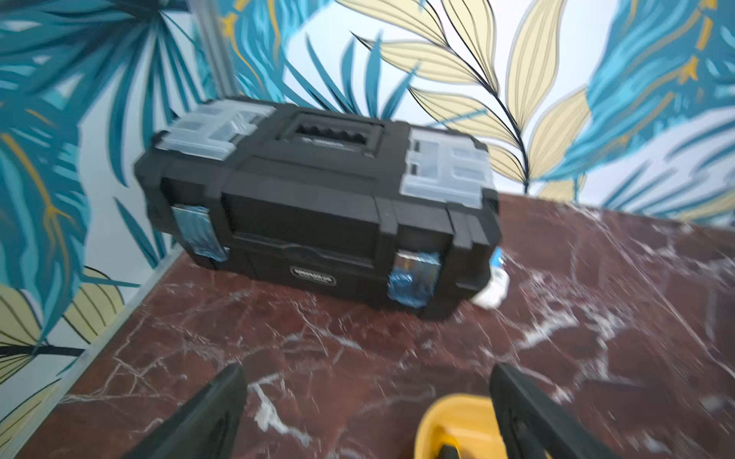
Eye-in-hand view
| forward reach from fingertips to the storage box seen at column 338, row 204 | 17.3 centimeters. |
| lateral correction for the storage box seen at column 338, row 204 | Left. |
